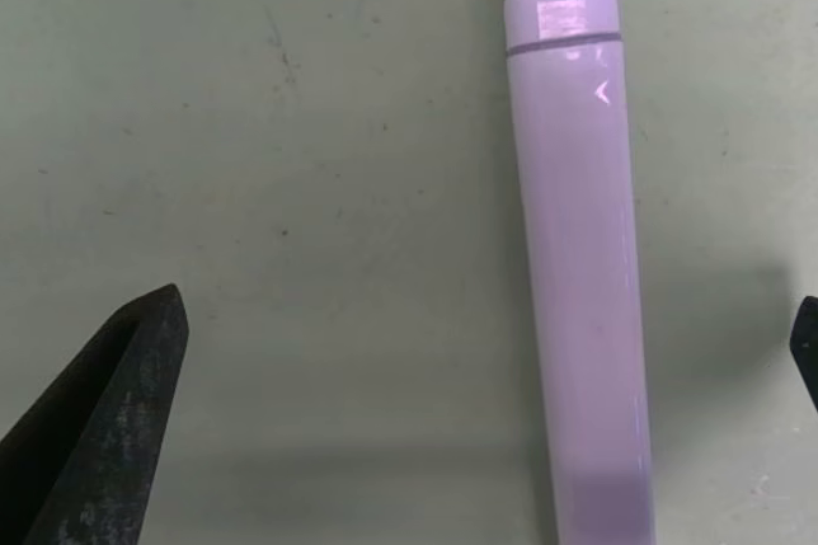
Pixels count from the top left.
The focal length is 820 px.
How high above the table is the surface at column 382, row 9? 0.0 centimeters
